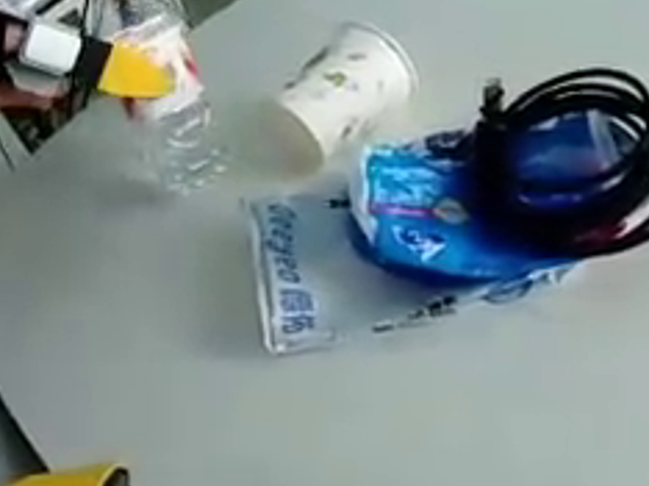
(1) Would nudging the bottle at (131, 9) rightward in the camera's view give it more room from the white paper cup at (361, 76)?
Solution: no
(2) Turning the picture 90 degrees clockwise into portrait, which half would hold the bottle at (131, 9), the bottom or top?
Solution: top
